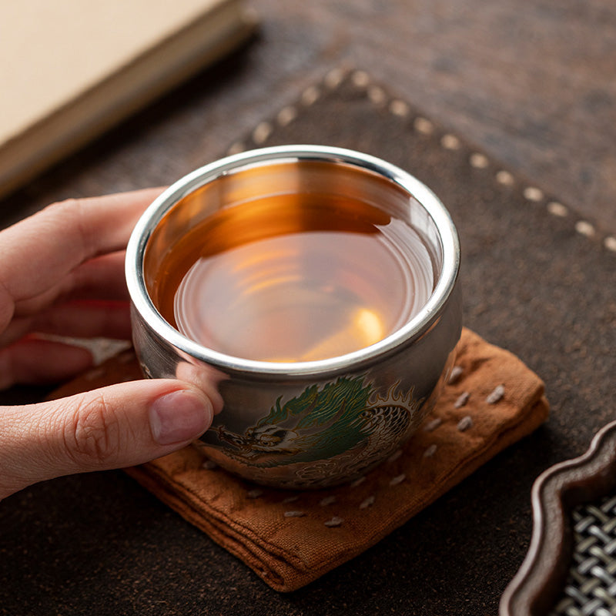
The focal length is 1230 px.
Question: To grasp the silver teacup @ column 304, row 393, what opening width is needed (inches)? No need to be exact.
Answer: 3

